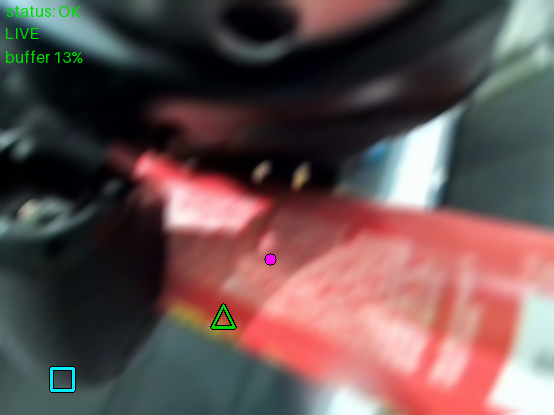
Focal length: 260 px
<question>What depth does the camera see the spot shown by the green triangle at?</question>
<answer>8.9cm.</answer>
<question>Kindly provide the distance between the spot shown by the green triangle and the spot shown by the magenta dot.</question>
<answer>2.6cm.</answer>
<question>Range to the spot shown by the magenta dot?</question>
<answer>8.5cm.</answer>
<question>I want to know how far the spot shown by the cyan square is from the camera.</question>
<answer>8.2cm.</answer>
